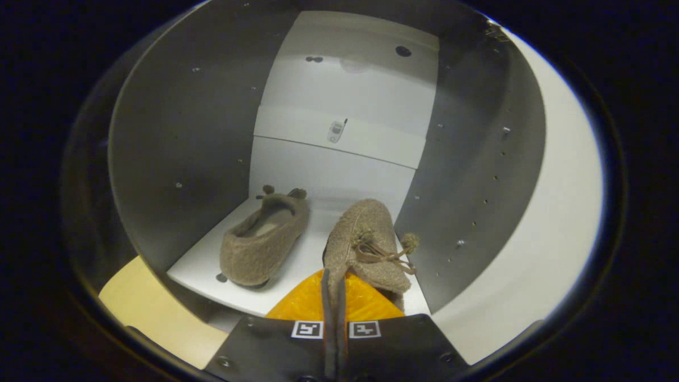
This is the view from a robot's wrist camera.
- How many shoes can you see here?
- Two shoes
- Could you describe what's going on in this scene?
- A gripper with yellow-orange parts and black-and-white markers is at a fuzzy brown slipper decorated with cords and pom-poms. A similar slipper sits to the left on a white surface, between dark grey side panels. The view is rounded with dark edges, as if through a fisheye lens.
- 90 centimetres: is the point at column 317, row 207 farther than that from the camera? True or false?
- false
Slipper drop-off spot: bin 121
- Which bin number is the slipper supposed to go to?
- The slipper should go to bin 121.
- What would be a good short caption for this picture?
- Gripper reaching for fuzzy slippers
